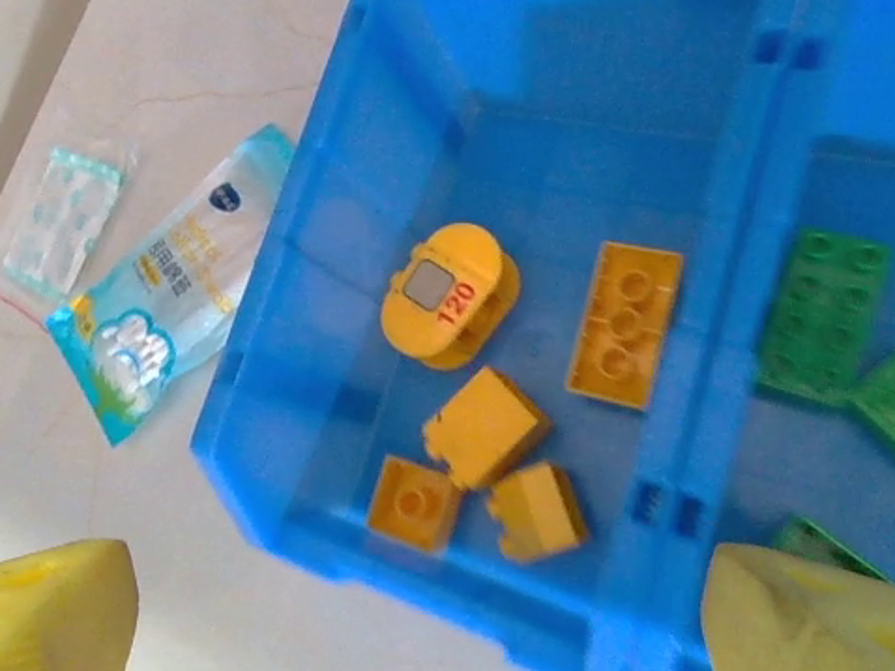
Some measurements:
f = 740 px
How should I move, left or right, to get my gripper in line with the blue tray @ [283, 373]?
left
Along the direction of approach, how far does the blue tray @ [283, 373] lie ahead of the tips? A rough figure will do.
6 inches
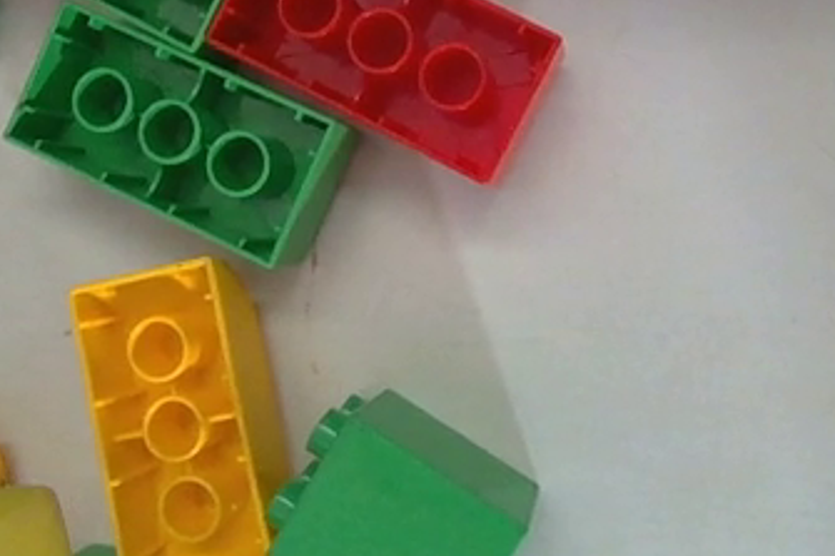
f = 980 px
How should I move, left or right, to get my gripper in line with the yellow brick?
left
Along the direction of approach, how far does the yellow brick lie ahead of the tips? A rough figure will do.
3 inches
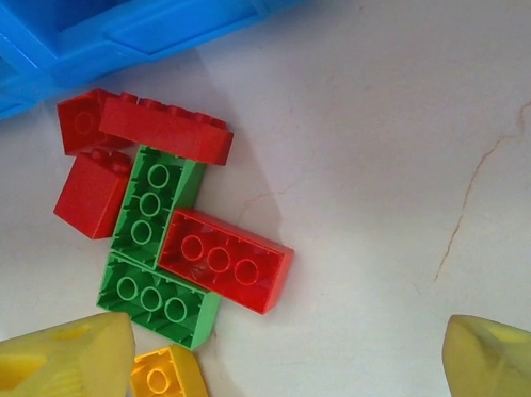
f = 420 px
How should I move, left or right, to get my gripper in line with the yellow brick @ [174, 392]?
left
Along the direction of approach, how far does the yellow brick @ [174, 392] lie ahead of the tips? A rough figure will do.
3 inches
